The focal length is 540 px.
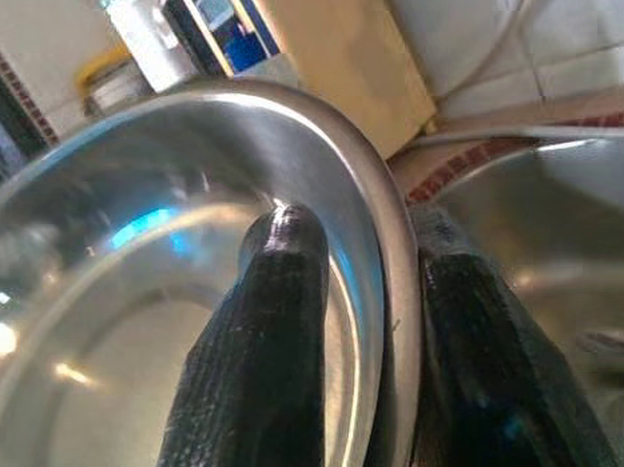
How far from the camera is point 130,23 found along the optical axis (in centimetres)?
72.5

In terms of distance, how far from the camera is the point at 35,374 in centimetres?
16.7

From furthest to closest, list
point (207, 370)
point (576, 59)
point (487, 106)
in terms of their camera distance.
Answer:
1. point (487, 106)
2. point (576, 59)
3. point (207, 370)

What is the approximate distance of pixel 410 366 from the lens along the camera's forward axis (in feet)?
0.225

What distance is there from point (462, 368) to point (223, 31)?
555 mm

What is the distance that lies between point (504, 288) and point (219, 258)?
10.2 cm

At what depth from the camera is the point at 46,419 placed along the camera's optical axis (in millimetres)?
161

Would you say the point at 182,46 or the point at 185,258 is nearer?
the point at 185,258

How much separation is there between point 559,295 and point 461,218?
11.6cm

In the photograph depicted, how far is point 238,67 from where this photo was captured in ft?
1.494

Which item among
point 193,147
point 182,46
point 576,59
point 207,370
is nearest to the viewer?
point 207,370

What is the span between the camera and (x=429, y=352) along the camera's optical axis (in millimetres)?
69

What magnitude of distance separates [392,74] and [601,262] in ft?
0.913

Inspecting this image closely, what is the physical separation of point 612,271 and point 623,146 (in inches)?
4.78

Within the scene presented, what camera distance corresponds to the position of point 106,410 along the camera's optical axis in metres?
0.158

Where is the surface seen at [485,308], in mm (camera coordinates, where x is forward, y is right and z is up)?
(68, 22, -9)

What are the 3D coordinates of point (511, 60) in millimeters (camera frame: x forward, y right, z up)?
(540, 206, 179)

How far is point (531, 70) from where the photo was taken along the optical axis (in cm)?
53.0

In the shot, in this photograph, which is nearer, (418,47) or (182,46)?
(418,47)

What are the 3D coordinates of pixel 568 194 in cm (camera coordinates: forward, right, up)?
(47.5, 23.0, 3.5)

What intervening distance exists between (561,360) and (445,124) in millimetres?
590

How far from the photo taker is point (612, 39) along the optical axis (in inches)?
17.97

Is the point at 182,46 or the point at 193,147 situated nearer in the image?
the point at 193,147
